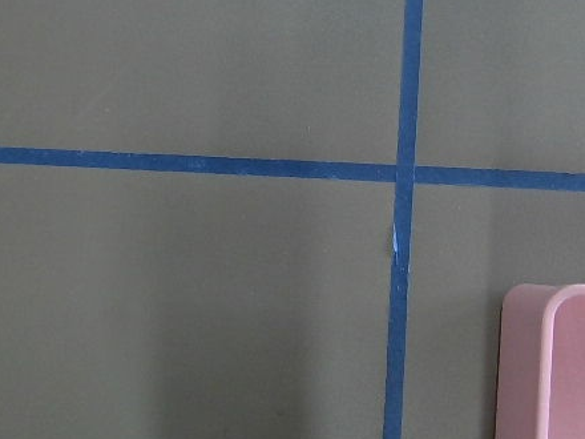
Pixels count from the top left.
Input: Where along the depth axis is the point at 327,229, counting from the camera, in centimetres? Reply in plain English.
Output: Along the camera's viewing axis, the point at 327,229 is 35.3cm out.
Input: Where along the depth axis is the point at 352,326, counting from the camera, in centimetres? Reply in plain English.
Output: Along the camera's viewing axis, the point at 352,326 is 35.2cm out.
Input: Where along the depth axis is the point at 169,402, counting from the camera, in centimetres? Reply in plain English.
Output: Along the camera's viewing axis, the point at 169,402 is 36.1cm out.
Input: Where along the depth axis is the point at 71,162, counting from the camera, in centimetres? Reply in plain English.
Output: Along the camera's viewing axis, the point at 71,162 is 36.8cm out.
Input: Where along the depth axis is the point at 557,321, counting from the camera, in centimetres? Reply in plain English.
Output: Along the camera's viewing axis, the point at 557,321 is 33.9cm out.
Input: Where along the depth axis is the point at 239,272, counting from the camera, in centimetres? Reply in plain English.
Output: Along the camera's viewing axis, the point at 239,272 is 35.8cm out.
